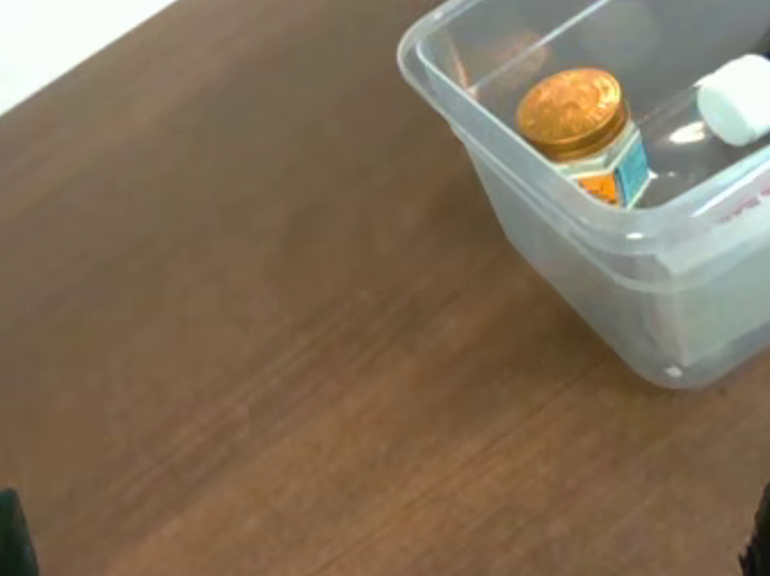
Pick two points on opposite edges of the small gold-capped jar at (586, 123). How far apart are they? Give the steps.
Real size: about 5.6 cm
Edges: (543, 81), (645, 182)
Apparent size = sqrt((645 - 543)^2 + (182 - 81)^2) = 144 px
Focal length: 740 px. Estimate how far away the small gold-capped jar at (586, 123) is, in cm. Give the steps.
Depth = focal length * real size / apparent size = 740 * 5.6 / 144 = 28.8 cm
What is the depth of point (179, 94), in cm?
49.6
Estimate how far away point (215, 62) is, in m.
0.51
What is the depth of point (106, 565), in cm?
28.2
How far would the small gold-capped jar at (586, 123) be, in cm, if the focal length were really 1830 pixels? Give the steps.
Depth = focal length * real size / apparent size = 1830 * 5.6 / 144 = 71.2 cm
